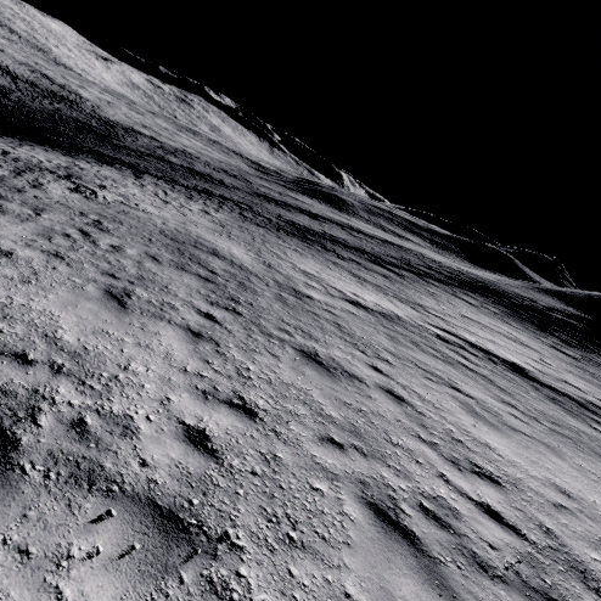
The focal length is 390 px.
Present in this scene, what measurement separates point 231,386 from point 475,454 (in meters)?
4.52

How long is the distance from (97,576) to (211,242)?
1541cm

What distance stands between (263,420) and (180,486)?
1.78 meters

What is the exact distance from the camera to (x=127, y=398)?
4451 mm

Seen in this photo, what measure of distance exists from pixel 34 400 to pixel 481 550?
5.19 meters

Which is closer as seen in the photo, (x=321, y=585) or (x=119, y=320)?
(x=321, y=585)

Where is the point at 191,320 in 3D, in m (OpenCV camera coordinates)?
(-2.19, 0.40, 7.60)

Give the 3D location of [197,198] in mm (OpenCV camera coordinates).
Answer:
(-8983, -8809, 33048)

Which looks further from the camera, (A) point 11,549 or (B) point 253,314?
(B) point 253,314

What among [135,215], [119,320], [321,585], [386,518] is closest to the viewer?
[321,585]

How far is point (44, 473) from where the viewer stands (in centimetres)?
308

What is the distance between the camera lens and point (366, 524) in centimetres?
420

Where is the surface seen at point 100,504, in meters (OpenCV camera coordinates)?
(-1.65, 1.67, 3.06)

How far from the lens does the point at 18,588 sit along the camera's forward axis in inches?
89.8

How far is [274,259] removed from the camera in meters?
19.3

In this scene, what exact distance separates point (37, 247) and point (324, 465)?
298 inches

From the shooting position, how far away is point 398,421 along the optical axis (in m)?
7.06

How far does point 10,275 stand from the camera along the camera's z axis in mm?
6245

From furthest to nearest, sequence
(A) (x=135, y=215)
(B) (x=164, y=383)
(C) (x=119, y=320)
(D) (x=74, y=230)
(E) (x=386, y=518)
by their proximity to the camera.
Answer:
1. (A) (x=135, y=215)
2. (D) (x=74, y=230)
3. (C) (x=119, y=320)
4. (B) (x=164, y=383)
5. (E) (x=386, y=518)

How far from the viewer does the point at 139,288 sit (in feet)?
26.6

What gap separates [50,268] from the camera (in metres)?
7.24

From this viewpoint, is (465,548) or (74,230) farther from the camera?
(74,230)

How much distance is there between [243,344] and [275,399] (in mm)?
1828
